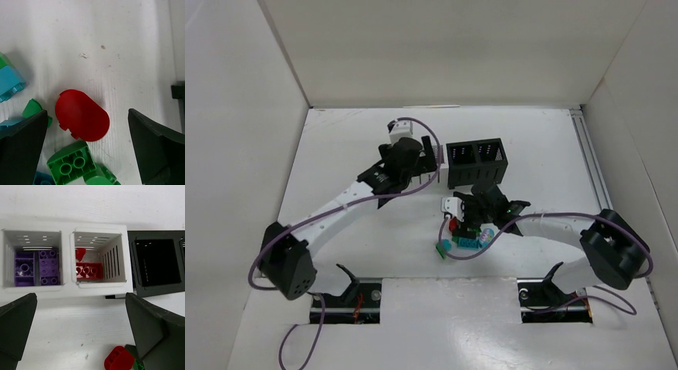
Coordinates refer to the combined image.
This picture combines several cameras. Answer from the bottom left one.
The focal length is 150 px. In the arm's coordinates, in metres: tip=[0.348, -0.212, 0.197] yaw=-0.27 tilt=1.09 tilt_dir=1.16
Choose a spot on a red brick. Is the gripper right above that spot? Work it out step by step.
Red brick: pixel (88, 270)
Where the gripper would land: (71, 299)
Gap right in the image ≈ 0.049 m
Gap up in the image ≈ 0.063 m
Image right, in the arm's axes = (cos(yaw), sin(yaw)) = (cos(-0.27), sin(-0.27)) = (0.964, -0.267)
Image up, in the arm's axes = (-sin(yaw), cos(yaw)) = (0.267, 0.964)
Move = gap right · image right + gap up · image up = 0.049 · (0.964, -0.267) + 0.063 · (0.267, 0.964) = (0.064, 0.048) m
New position = tip + move = (0.348, -0.212) + (0.064, 0.048) = (0.412, -0.164) m
Distance to move = √(0.064² + 0.048²) = 0.080 m
Lined up (within 0.02 m)? 0.080 ≥ 0.02, so no
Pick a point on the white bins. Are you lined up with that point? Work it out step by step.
White bins: pixel (65, 290)
Where the gripper would land: (71, 299)
Gap right in the image ≈ -0.007 m
Gap up in the image ≈ 0.011 m
Image right, in the arm's axes = (cos(yaw), sin(yaw)) = (cos(-0.27), sin(-0.27)) = (0.964, -0.267)
Image up, in the arm's axes = (-sin(yaw), cos(yaw)) = (0.267, 0.964)
Move = gap right · image right + gap up · image up = -0.007 · (0.964, -0.267) + 0.011 · (0.267, 0.964) = (-0.004, 0.012) m
New position = tip + move = (0.348, -0.212) + (-0.004, 0.012) = (0.344, -0.200) m
Distance to move = √((-0.004)² + 0.012²) = 0.013 m
Lined up (within 0.02 m)? 0.013 < 0.02, so yes
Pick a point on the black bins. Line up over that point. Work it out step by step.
Black bins: pixel (162, 288)
Where the gripper would land: (71, 299)
Gap right in the image ≈ 0.142 m
Gap up in the image ≈ 0.018 m
Image right, in the arm's axes = (cos(yaw), sin(yaw)) = (cos(-0.27), sin(-0.27)) = (0.964, -0.267)
Image up, in the arm's axes = (-sin(yaw), cos(yaw)) = (0.267, 0.964)
Move = gap right · image right + gap up · image up = 0.142 · (0.964, -0.267) + 0.018 · (0.267, 0.964) = (0.142, -0.021) m
New position = tip + move = (0.348, -0.212) + (0.142, -0.021) = (0.490, -0.233) m
Distance to move = √(0.142² + (-0.021)²) = 0.144 m
Lined up already (within 0.02 m)? 0.144 ≥ 0.02, so no
